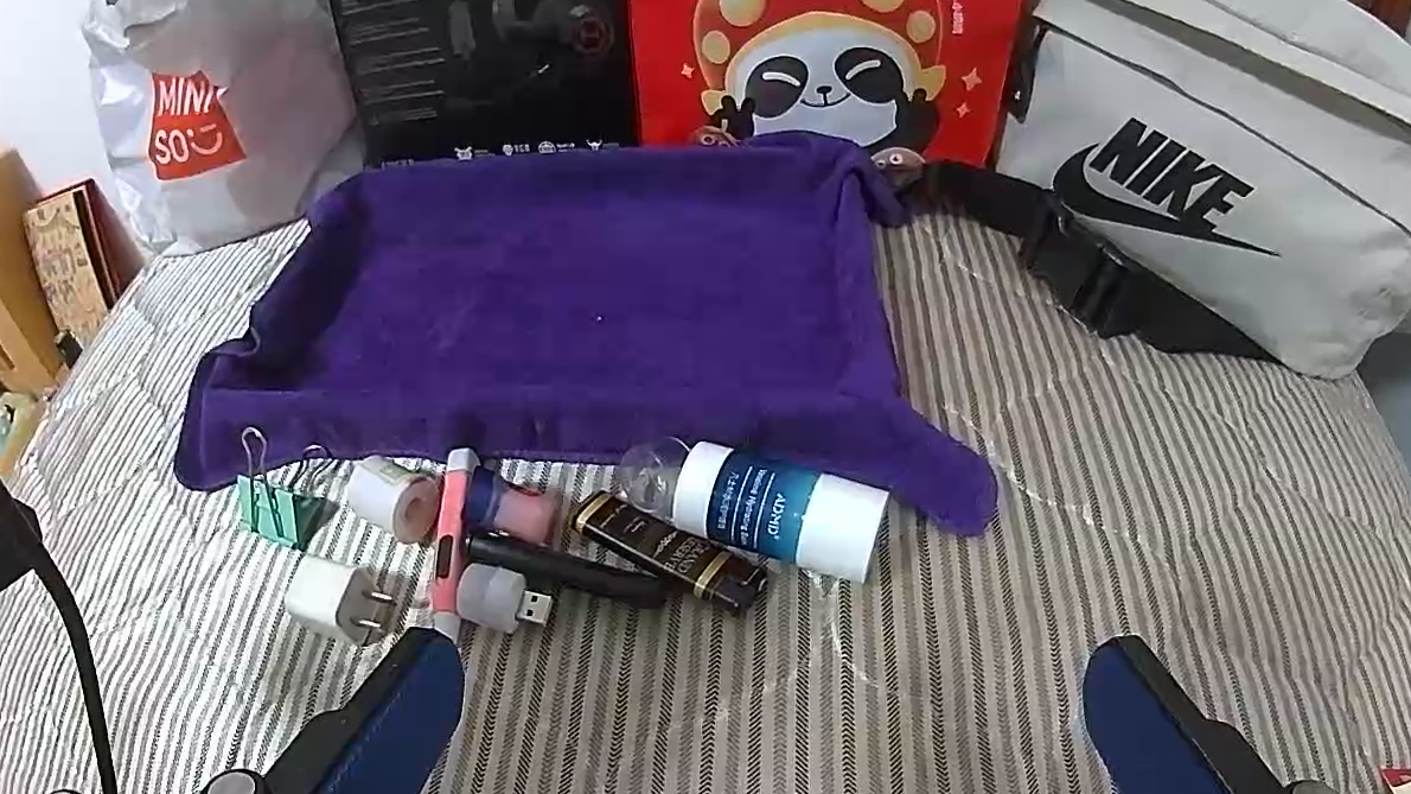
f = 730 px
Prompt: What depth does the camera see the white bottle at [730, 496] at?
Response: 26.0 cm

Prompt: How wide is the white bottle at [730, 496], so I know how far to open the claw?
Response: 3.4 cm

